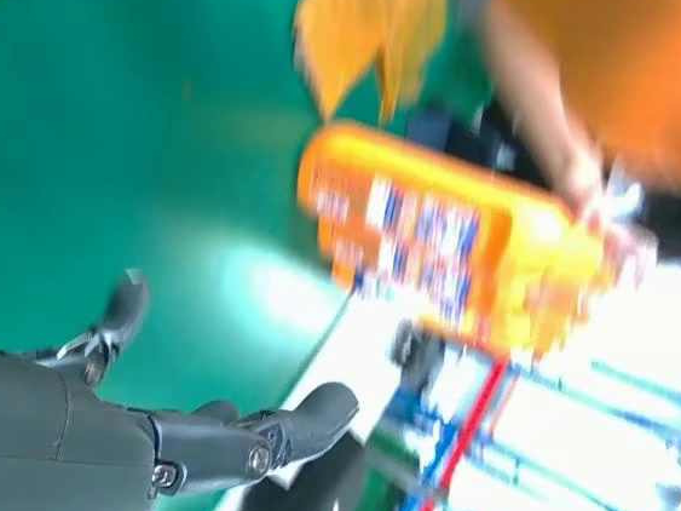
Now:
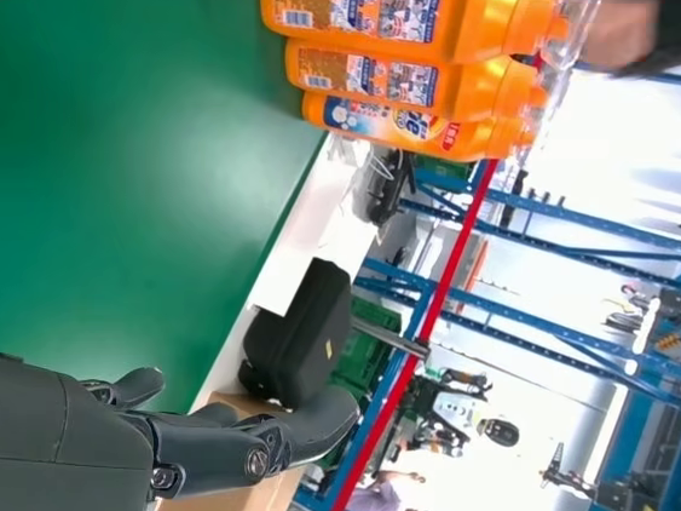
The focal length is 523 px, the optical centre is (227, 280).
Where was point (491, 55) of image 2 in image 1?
[532, 277]
